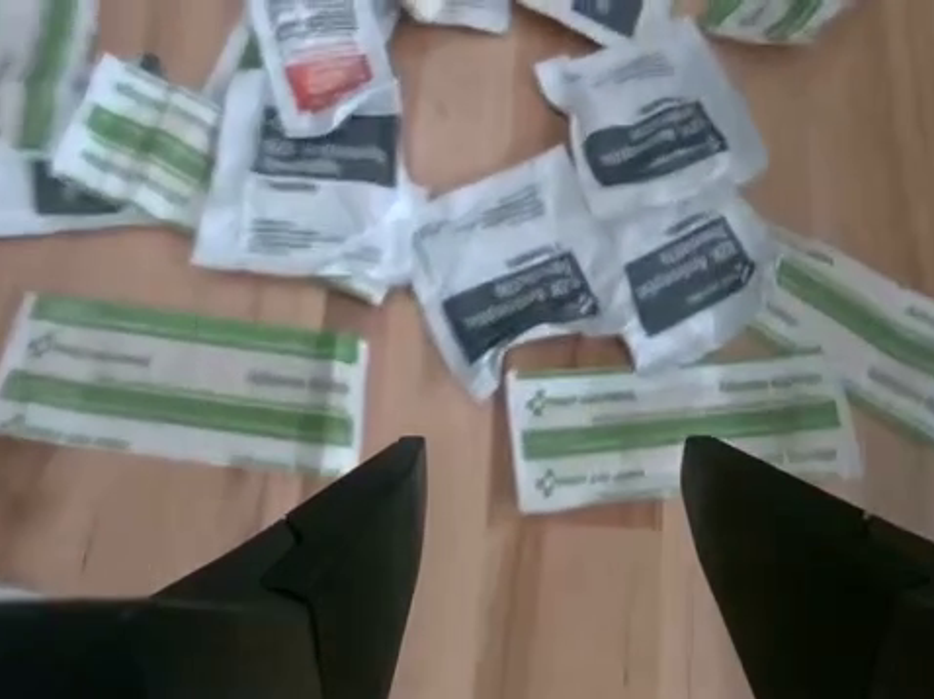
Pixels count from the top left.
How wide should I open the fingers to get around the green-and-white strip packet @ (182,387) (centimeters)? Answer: 3.4 cm.
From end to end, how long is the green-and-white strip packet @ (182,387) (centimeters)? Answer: 8.4 cm.
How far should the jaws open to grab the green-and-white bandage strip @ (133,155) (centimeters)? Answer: 3.4 cm.
